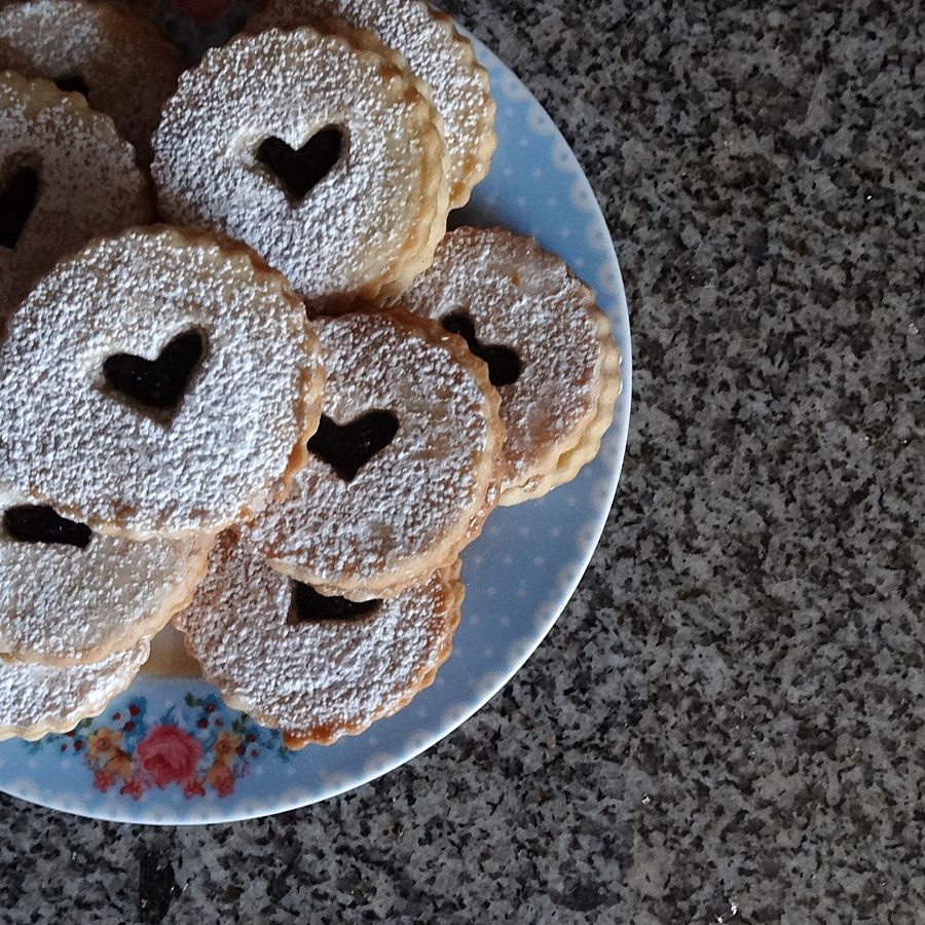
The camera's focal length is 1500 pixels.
What's your best estimate of how long the heart-shaped cutout at pixel (x=156, y=373) is?
19 mm
For my lab report, what is the width of the cookie at pixel (x=308, y=160)?
60 mm
So how far is the heart-shaped cutout at pixel (x=156, y=373) from the cookie at pixel (x=308, y=160)?
53 mm
